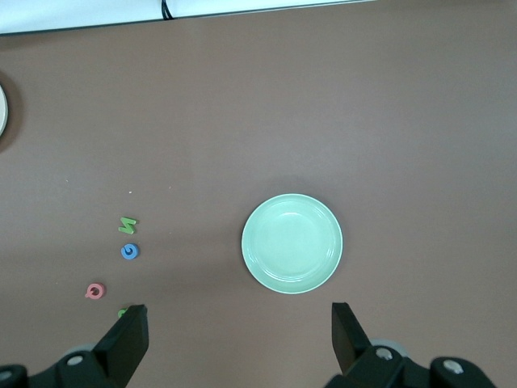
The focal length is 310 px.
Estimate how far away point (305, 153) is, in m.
0.629
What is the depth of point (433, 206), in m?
0.627
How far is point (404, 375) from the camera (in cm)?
9.7
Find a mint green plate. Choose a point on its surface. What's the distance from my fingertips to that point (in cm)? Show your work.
Where the fingertips would meet: at (239, 309), depth: about 16.4 cm
Mint green plate: at (291, 243), depth: about 63.2 cm
Ahead = object depth - fingertip depth = 63.2 - 16.4 = 46.8 cm
Right of the fingertips: about 7.3 cm
Down from the fingertips: about 3.8 cm
Straight-line distance = sqrt(ahead^2 + right^2 + down^2) = sqrt(46.8^2 + 7.3^2 + 3.8^2) = 47.5 cm
